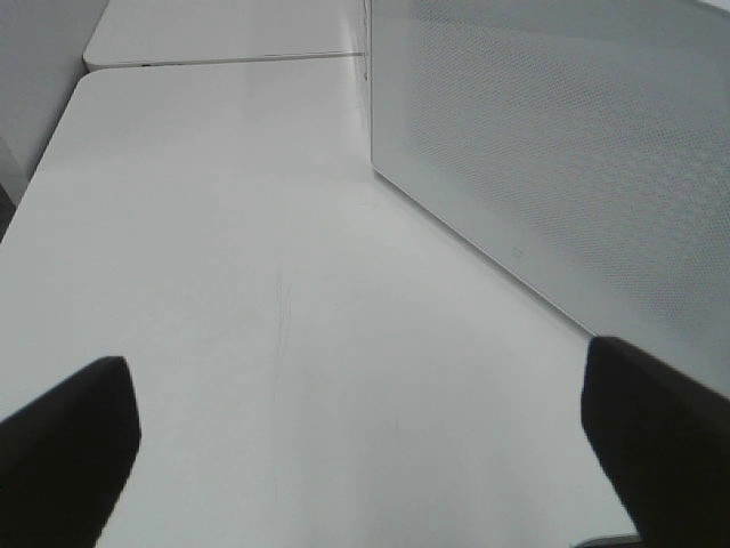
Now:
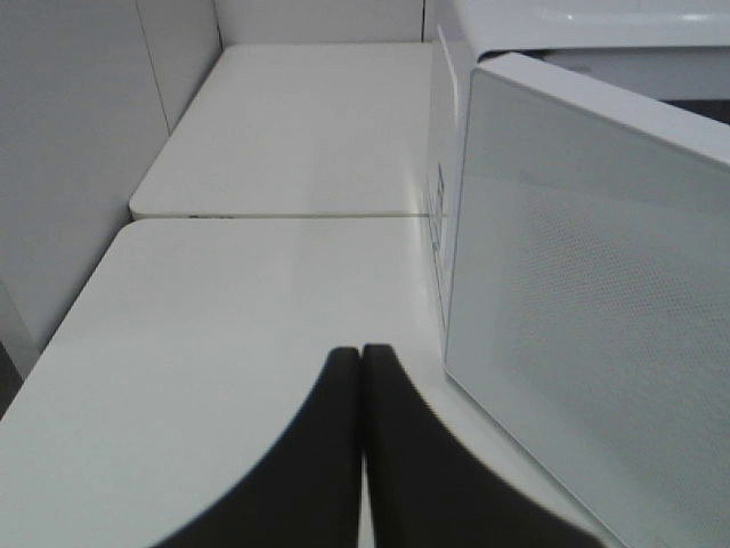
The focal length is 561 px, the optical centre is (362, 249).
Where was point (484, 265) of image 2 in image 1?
[391, 65]
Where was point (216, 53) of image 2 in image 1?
out of view
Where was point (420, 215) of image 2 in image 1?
[354, 54]
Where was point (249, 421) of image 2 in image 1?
[217, 216]
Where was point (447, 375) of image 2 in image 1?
[374, 171]
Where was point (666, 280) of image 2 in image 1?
[505, 45]
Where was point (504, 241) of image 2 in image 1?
[404, 40]
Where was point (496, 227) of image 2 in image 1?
[397, 29]
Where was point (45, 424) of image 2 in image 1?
[47, 229]
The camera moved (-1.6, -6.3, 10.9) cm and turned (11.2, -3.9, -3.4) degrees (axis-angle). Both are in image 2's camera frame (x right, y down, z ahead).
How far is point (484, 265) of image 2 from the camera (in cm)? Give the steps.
Match in image 1: (391, 65)
Lens distortion: small
Without the rotation = (391, 65) rotated by (-11.2, 3.9, 3.4) degrees = (435, 183)
Disparity in y = 183 − 265 = -82 px
Pixels from centre = 183 − 249 = -66 px
Depth = (focal length × move down − pixels from centre × move ahead) / disparity = (561 × (-6.3) − (-66) × 10.9) / (-82) = (-3534.3 − (-719.4)) / (-82) = -2814.9 / (-82) = 34.3 cm
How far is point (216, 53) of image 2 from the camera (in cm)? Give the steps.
Match in image 1: out of view, so can't triangulate
Estimated depth ≈ 107.3 cm
